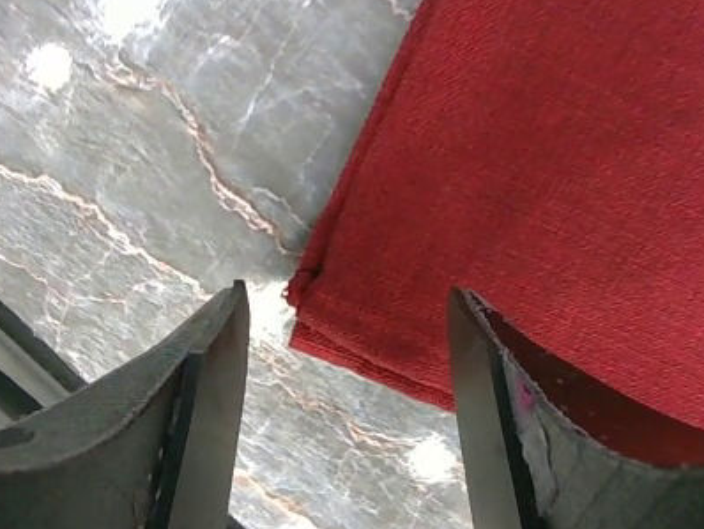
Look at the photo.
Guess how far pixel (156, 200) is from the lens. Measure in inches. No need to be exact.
6

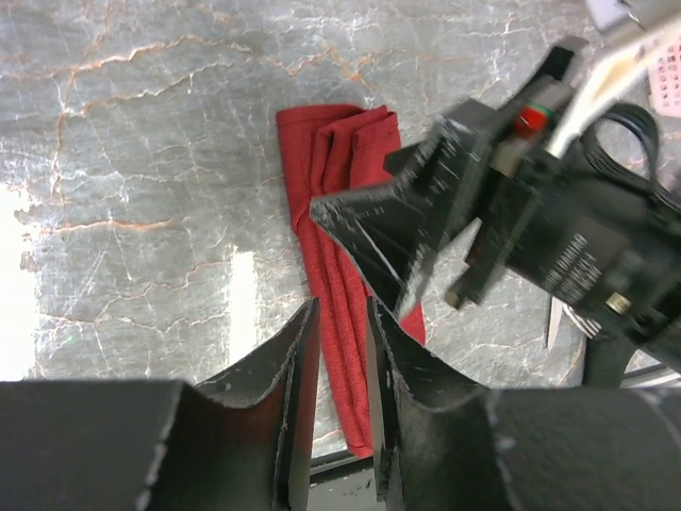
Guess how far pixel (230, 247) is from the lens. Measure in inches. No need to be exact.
11

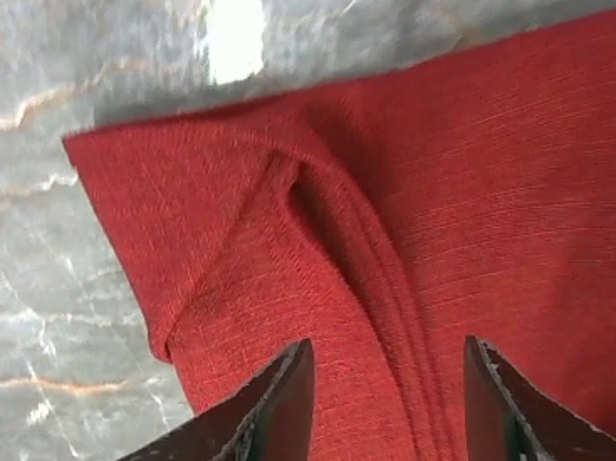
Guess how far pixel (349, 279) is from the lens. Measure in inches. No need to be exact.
8

